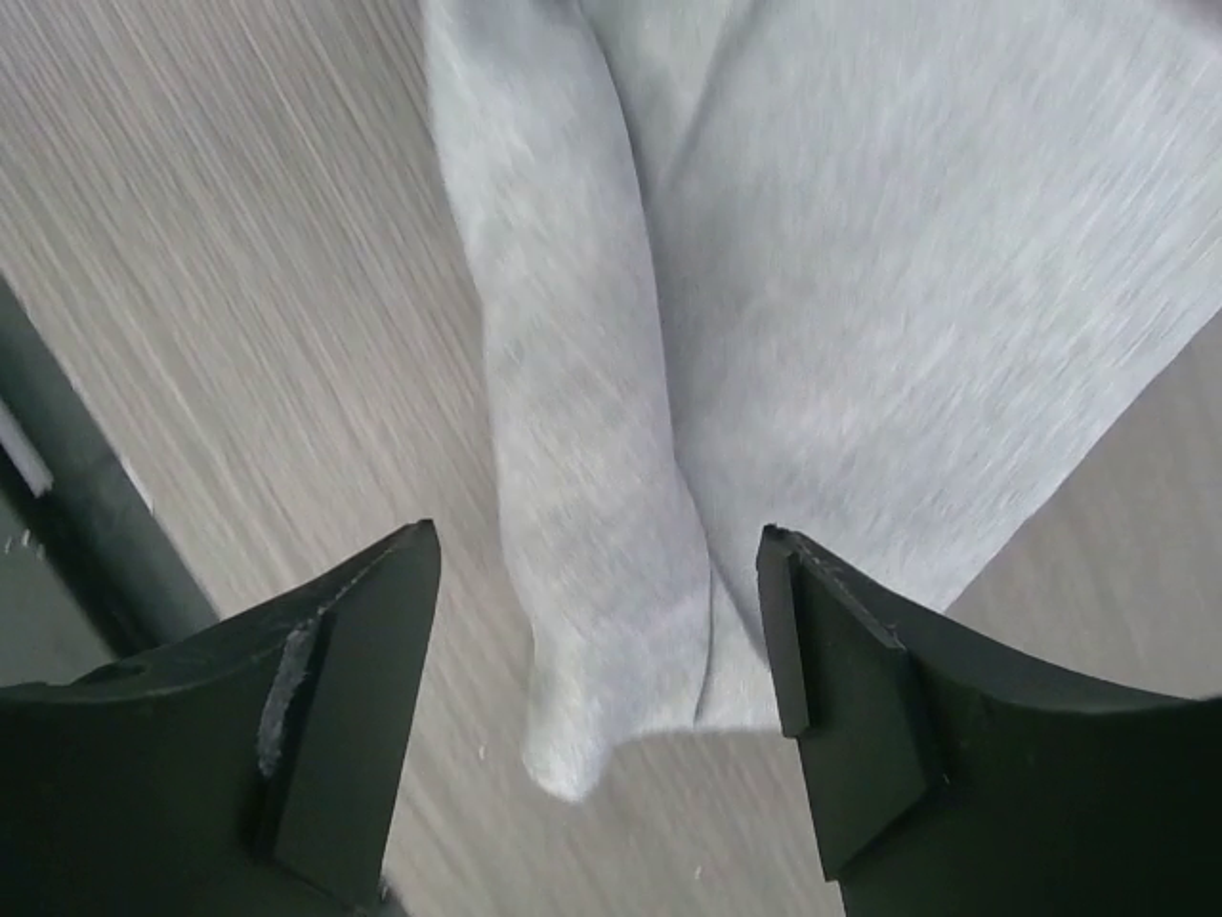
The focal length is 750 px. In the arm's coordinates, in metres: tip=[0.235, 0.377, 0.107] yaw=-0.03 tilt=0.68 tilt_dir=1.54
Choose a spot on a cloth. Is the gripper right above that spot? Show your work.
Cloth: at (829, 268)
Where the gripper would land: (603, 488)
Gap right in the image ≈ 0.066 m
Gap up in the image ≈ 0.059 m
Image right, in the arm's axes = (cos(yaw), sin(yaw)) = (cos(-0.03), sin(-0.03)) = (1.000, -0.030)
Image up, in the arm's axes = (-sin(yaw), cos(yaw)) = (0.030, 1.000)
Move = gap right · image right + gap up · image up = 0.066 · (1.000, -0.030) + 0.059 · (0.030, 1.000) = (0.068, 0.057) m
Target = tip + move = (0.235, 0.377) + (0.068, 0.057) = (0.303, 0.434) m
Length of the move = √(0.068² + 0.057²) = 0.089 m
Lined up (within 0.02 m)? 0.089 ≥ 0.02, so no
